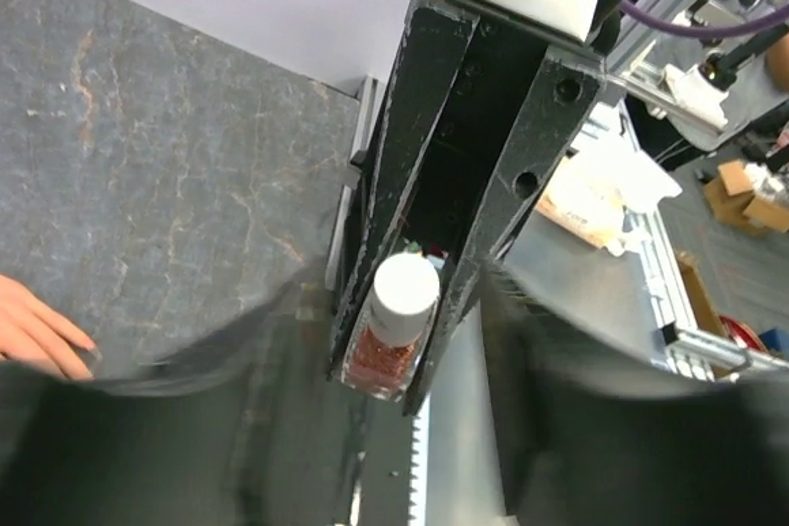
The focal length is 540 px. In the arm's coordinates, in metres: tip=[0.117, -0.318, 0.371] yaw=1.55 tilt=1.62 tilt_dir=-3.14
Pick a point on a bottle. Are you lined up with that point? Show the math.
Bottle: at (391, 329)
Where the gripper would land if lowered vertically: (365, 315)
Error right in the picture ≈ -0.003 m
Error up in the picture ≈ -0.020 m
Picture right, in the arm's axes = (cos(yaw), sin(yaw)) = (cos(1.55), sin(1.55)) = (0.021, 1.000)
Picture up, in the arm's axes = (-sin(yaw), cos(yaw)) = (-1.000, 0.021)
Move = error right × picture right + error up × picture up = -0.003 × (0.021, 1.000) + (-0.020) × (-1.000, 0.021) = (0.020, -0.003) m
New position = tip + move = (0.117, -0.318) + (0.020, -0.003) = (0.137, -0.321) m
Distance to move = √(0.020² + (-0.003)²) = 0.02022 m
Lined up (within 0.02 m)? 0.02022 ≥ 0.02, so no
